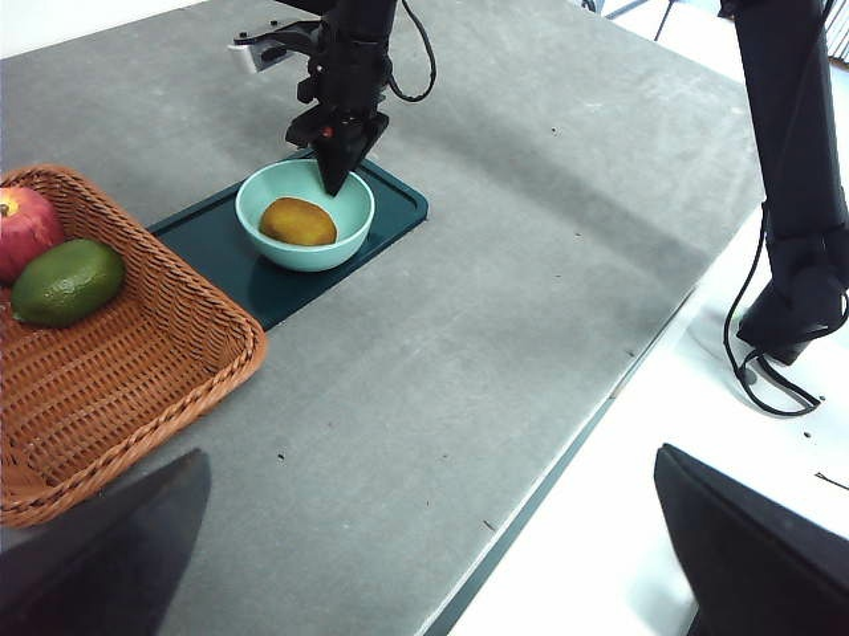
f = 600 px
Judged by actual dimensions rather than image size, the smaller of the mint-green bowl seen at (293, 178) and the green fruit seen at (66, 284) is the green fruit.
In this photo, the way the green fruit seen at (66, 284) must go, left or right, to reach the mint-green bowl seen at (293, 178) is right.
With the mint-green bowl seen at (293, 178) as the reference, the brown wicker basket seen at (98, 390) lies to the left in the picture.
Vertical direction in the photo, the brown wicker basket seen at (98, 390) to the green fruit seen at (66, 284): up.
